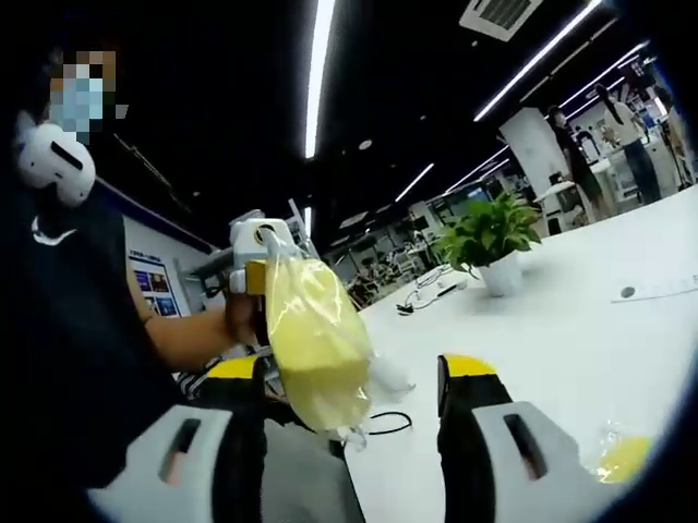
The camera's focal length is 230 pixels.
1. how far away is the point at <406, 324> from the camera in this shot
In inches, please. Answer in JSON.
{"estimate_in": 36}
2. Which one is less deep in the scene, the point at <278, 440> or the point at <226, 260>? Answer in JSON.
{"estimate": "point at <278, 440>"}
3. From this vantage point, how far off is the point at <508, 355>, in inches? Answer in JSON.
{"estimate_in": 14}
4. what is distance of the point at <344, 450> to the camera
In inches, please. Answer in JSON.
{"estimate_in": 13}
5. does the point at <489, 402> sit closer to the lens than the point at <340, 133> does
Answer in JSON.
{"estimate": true}
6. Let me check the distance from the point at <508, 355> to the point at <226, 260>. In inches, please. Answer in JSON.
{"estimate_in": 101}
